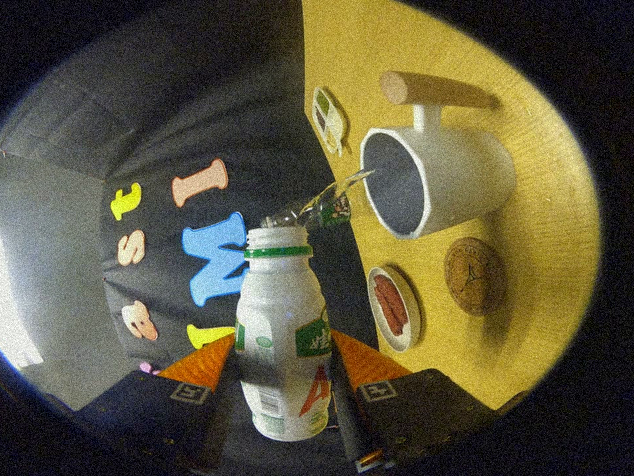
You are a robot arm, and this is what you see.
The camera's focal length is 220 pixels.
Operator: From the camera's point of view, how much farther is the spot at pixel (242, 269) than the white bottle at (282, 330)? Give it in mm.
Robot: About 660 millimeters.
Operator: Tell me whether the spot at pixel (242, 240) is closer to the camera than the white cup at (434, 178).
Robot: no
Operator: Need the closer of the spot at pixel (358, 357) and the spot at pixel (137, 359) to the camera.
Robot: The spot at pixel (358, 357), it seems.
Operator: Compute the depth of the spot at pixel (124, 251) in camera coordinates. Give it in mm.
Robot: I'd estimate 762 millimeters.
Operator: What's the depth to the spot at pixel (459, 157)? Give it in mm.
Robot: I'd estimate 80 millimeters.
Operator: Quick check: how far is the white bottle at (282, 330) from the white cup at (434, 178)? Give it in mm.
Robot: It's about 103 millimeters.
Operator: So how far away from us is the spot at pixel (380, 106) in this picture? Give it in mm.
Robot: The spot at pixel (380, 106) sits about 216 millimeters away.
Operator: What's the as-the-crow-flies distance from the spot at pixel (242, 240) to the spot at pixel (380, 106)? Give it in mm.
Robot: 691 millimeters
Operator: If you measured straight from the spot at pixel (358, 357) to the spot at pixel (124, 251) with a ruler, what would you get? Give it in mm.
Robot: Roughly 1179 millimeters in a straight line.
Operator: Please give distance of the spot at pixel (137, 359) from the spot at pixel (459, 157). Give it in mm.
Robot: Just about 1396 millimeters.
